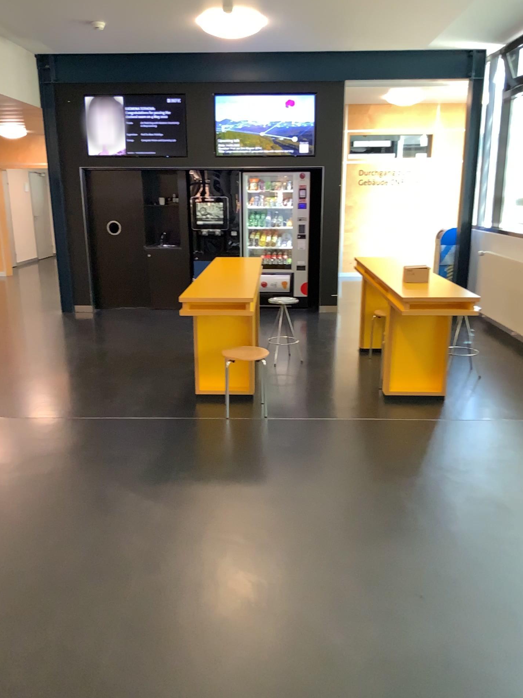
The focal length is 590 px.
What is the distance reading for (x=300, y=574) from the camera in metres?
2.51

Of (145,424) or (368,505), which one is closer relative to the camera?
(368,505)

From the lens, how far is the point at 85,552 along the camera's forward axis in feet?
8.72

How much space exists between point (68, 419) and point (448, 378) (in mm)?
3089

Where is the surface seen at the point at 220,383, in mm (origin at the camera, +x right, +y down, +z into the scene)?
(-328, 275, 4639)

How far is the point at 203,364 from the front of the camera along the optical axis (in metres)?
4.61

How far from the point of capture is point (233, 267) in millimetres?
4150

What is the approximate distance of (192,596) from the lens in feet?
7.79

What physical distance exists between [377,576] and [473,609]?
0.39 meters

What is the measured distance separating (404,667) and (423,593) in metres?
0.41

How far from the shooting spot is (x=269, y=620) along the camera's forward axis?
224 cm

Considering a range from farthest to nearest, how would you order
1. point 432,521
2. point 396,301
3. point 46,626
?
point 396,301 → point 432,521 → point 46,626

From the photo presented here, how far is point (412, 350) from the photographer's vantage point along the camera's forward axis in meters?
4.49

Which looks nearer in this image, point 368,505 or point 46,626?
point 46,626

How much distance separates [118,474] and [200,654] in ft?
4.85

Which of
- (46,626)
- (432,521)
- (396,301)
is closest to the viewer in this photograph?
(46,626)

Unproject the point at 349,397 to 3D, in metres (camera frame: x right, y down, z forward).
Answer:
(0.70, 0.38, 4.64)

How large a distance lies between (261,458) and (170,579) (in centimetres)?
124

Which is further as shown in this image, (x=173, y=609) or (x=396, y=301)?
(x=396, y=301)

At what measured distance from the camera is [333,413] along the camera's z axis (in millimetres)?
4326

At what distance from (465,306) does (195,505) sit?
2251mm

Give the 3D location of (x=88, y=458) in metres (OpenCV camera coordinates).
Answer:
(-1.06, 0.67, 3.58)

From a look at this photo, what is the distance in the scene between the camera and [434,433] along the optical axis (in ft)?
13.0
